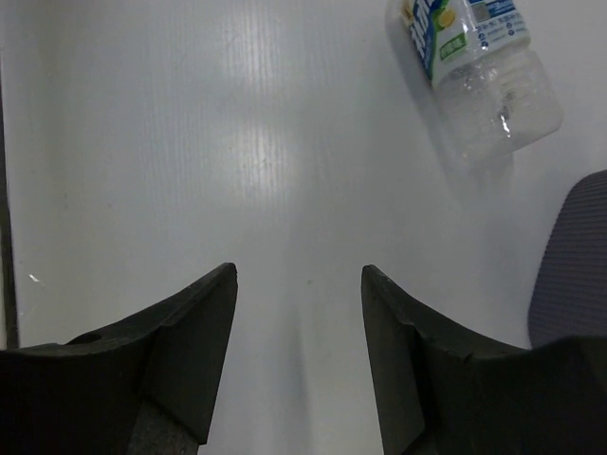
> Depth comparison between the surface at (400, 273) and the green-white bottle at (479, 66): which is farther?
The surface at (400, 273)
> The surface at (332, 253): more than 10 cm from the lens or not?
Yes
> If I drew a straight line from the surface at (104, 441) to the green-white bottle at (479, 66), how long would it be? Give it in cm.
28.1 cm
> Determine whether the surface at (308, 83) or the surface at (104, 441) is closer to the camera.
The surface at (104, 441)
> Can you tell how far the surface at (237, 223) is from the camera? Give it in cm.
26.9 cm
